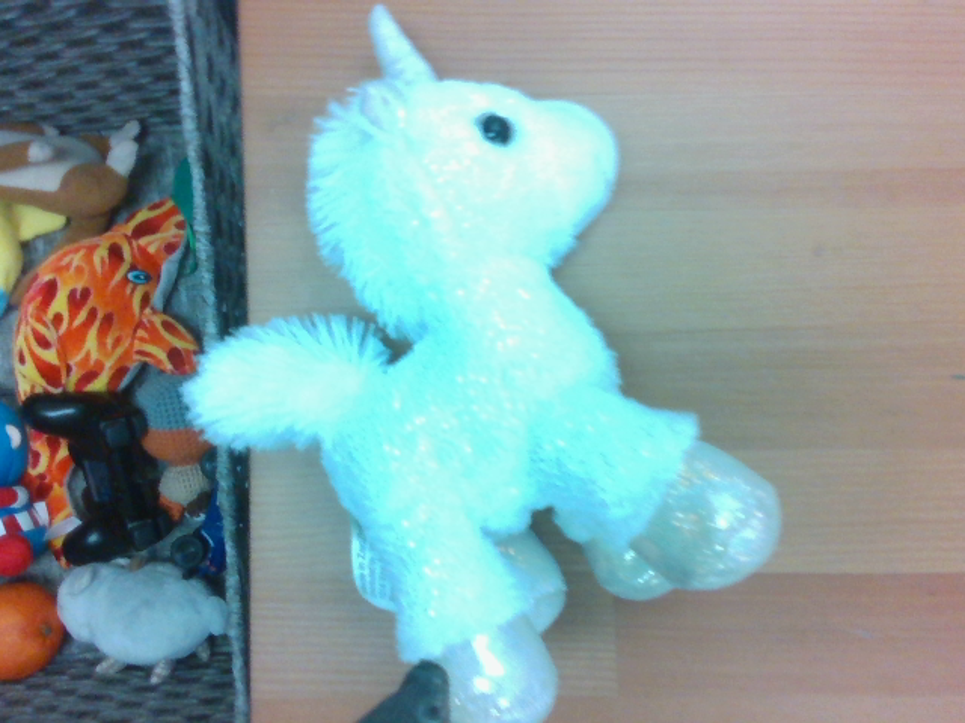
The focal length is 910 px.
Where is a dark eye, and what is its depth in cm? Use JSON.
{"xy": [493, 127], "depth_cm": 28.0}
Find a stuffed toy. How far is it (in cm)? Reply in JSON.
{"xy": [454, 189], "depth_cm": 27.5}
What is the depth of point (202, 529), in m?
0.746
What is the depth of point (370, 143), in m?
0.281
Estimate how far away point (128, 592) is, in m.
0.723
